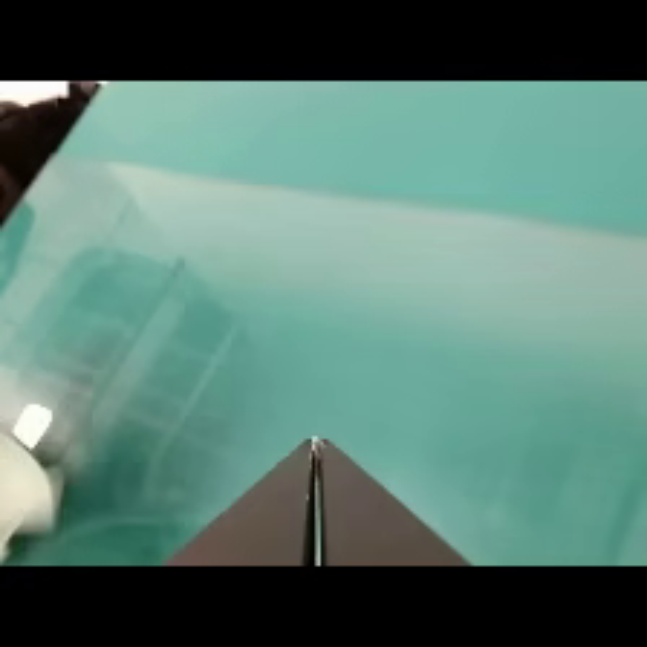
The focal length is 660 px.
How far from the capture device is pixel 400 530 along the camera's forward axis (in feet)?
0.387

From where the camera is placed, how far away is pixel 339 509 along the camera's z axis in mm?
133

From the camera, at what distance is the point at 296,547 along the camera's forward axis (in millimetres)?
109

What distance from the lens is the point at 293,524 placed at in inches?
4.65

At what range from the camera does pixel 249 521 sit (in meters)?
0.118
